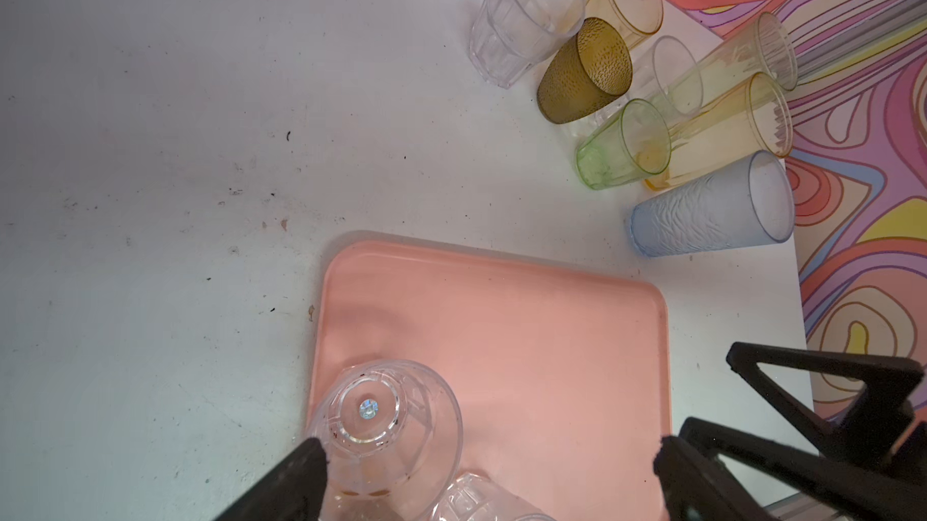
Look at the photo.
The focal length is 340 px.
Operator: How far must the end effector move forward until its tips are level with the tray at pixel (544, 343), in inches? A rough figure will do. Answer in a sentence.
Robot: To be level with the tray at pixel (544, 343), the gripper must still advance 8in.
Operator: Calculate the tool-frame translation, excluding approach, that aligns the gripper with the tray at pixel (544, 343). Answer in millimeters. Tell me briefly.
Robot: It's 56mm right and 131mm down in the gripper's frame.
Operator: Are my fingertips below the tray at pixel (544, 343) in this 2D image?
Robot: Yes.
